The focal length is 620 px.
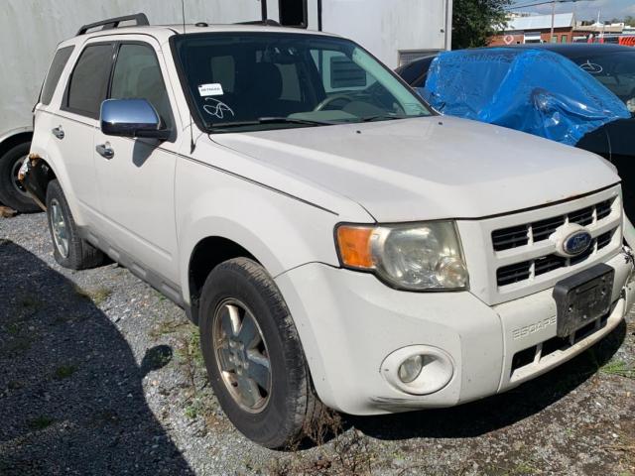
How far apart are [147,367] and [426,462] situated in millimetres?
1716

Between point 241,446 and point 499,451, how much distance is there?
3.80ft

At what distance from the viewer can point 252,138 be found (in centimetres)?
296

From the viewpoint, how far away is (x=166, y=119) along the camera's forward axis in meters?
3.30

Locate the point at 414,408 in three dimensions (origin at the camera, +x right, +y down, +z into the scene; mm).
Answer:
(362, 637, 2309)

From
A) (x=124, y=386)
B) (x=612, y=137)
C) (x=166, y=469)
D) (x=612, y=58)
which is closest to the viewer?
(x=166, y=469)

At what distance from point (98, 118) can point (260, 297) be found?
7.24 feet

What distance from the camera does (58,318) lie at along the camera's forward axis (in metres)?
4.30

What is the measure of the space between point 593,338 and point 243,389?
1.58 m

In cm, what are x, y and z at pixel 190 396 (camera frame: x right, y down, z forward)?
(-67, 83, 324)

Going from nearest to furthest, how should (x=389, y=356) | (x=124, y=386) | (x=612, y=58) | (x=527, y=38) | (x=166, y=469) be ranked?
(x=389, y=356)
(x=166, y=469)
(x=124, y=386)
(x=612, y=58)
(x=527, y=38)

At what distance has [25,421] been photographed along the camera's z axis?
3098mm

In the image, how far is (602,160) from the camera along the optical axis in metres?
2.96

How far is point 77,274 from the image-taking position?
5.11 meters

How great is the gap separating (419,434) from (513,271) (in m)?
0.99

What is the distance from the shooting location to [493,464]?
8.70 ft

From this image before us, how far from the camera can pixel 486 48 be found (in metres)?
5.69

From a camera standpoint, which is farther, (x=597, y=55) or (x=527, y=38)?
(x=527, y=38)

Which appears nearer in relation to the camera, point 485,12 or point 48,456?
point 48,456

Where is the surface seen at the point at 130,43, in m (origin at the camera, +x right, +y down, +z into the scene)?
(-1.16, -1.21, 3.84)

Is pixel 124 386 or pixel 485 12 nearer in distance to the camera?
pixel 124 386

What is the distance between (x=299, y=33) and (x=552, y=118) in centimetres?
209

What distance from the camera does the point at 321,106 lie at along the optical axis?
3.55 m
